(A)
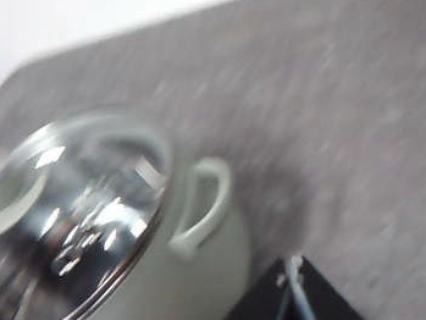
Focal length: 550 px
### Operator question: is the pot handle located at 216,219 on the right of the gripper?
Nope.

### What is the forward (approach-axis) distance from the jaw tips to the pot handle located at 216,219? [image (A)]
Approximately 8.2 inches.

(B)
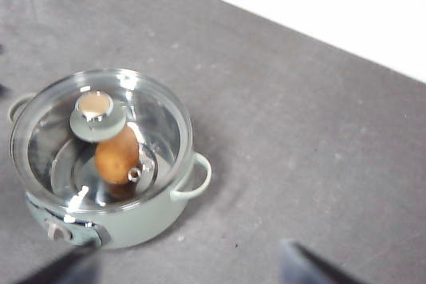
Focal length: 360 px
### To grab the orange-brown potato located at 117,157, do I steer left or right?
Left.

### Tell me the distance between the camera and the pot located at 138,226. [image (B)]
Approximately 18.7 inches.

